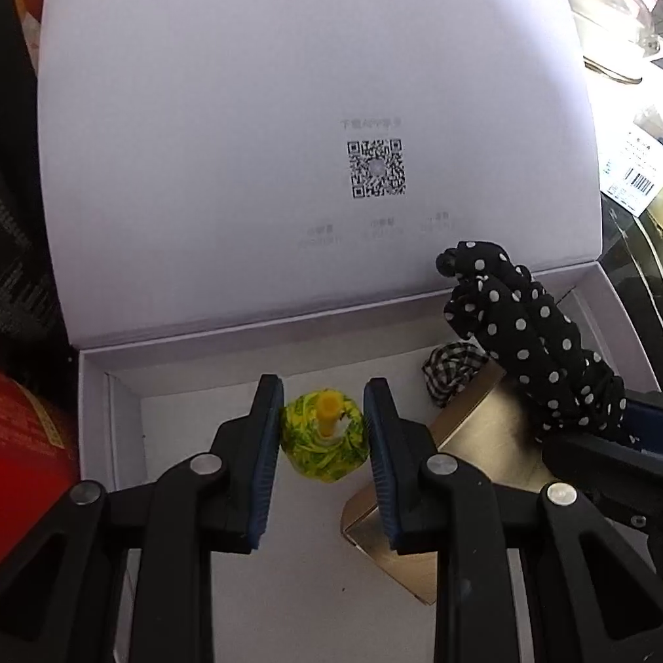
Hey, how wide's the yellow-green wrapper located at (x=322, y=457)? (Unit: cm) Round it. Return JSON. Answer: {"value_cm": 2}
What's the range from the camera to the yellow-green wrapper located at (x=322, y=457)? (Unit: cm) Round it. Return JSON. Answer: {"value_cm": 10}
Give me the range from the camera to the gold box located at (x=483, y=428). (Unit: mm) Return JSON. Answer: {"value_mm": 115}
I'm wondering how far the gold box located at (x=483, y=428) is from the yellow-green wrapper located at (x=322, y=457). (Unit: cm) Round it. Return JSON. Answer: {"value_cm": 5}
